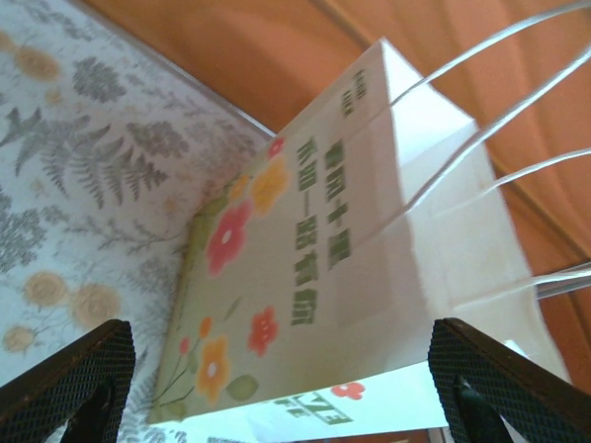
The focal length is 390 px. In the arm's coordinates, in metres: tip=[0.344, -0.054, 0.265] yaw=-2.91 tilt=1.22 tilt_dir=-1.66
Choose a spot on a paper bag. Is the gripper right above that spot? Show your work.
Paper bag: at (315, 287)
Going straight down, the gripper lands at: (32, 430)
Gap right in the picture ≈ 0.076 m
Gap up in the picture ≈ 0.057 m
Picture right, in the arm's axes = (cos(yaw), sin(yaw)) = (cos(-2.91), sin(-2.91)) = (-0.973, -0.230)
Picture up, in the arm's axes = (-sin(yaw), cos(yaw)) = (0.230, -0.973)
Move = gap right × picture right + gap up × picture up = 0.076 × (-0.973, -0.230) + 0.057 × (0.230, -0.973) = (-0.061, -0.073) m
Goal = tip + move = (0.344, -0.054) + (-0.061, -0.073) = (0.283, -0.127) m
Length of the move = √((-0.061)² + (-0.073)²) = 0.095 m
Lined up (within 0.02 m)? 0.095 ≥ 0.02, so no
